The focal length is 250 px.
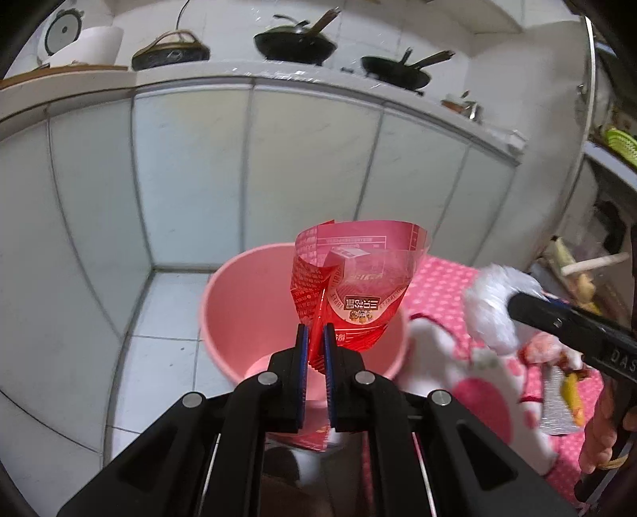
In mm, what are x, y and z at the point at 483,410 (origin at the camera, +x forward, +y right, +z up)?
(178, 172, -145)

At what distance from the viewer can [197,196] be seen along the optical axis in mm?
698

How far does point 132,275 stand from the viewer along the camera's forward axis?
2.147ft

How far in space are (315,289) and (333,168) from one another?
68.6cm

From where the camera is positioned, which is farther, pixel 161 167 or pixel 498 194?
pixel 498 194

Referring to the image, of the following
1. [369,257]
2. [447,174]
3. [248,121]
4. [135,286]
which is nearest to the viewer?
[369,257]

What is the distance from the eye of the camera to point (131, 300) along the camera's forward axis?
2.110ft

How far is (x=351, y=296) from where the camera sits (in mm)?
136

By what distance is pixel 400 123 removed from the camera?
65.4cm

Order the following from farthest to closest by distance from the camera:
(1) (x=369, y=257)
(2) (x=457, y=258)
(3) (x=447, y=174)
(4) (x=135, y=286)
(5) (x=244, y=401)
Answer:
(2) (x=457, y=258) > (3) (x=447, y=174) > (4) (x=135, y=286) > (1) (x=369, y=257) > (5) (x=244, y=401)

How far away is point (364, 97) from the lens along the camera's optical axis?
0.588m

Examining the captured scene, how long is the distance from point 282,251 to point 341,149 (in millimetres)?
520

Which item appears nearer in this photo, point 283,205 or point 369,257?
point 369,257

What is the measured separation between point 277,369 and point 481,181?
1.121 meters

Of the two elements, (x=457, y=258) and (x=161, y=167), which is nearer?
(x=161, y=167)

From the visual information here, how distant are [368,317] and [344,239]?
0.051m

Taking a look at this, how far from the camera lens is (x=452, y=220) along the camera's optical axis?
0.947m

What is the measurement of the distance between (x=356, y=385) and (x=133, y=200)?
849 mm

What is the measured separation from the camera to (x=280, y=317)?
0.380 m

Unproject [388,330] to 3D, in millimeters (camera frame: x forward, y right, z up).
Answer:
(271, 84, -71)

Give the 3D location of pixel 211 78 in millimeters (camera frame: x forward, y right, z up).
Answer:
(472, -286, 523)

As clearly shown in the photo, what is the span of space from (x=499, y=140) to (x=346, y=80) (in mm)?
694

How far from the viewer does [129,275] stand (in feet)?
2.082
